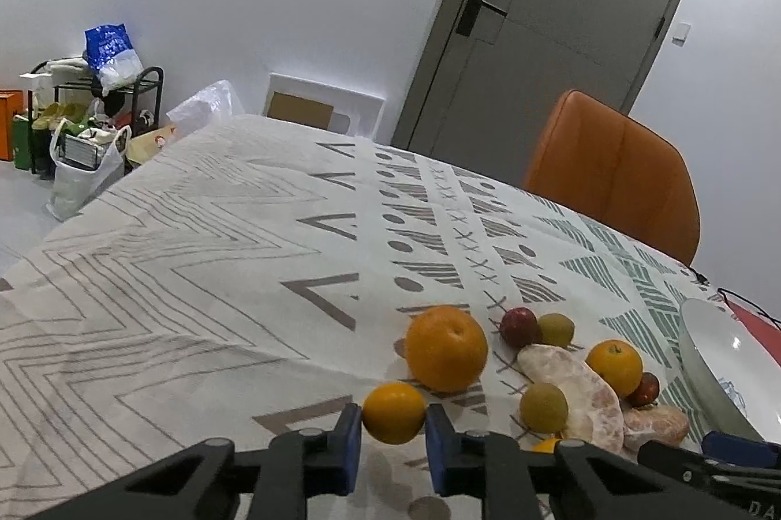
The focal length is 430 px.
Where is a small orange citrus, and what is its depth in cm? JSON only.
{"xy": [393, 413], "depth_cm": 13.7}
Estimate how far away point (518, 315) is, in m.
0.26
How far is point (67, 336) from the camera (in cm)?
15.8
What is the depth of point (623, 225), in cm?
81.3
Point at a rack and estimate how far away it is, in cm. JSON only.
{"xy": [82, 118], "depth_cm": 125.6}
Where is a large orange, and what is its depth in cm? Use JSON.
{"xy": [447, 347], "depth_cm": 19.9}
